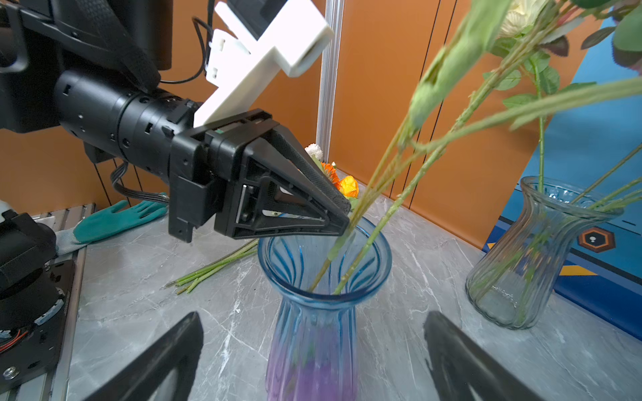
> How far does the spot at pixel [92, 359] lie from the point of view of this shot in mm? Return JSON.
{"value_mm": 289}
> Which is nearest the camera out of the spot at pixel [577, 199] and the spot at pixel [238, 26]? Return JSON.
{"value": "spot at pixel [238, 26]"}
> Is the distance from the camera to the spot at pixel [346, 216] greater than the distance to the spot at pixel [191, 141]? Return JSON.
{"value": true}
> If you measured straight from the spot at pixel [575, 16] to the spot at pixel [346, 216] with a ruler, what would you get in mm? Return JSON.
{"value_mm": 199}
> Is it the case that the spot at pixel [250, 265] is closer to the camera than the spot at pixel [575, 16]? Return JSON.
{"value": false}
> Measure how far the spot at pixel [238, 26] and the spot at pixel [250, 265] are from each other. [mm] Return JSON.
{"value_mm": 393}
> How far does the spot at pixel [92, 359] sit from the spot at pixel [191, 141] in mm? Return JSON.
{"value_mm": 357}
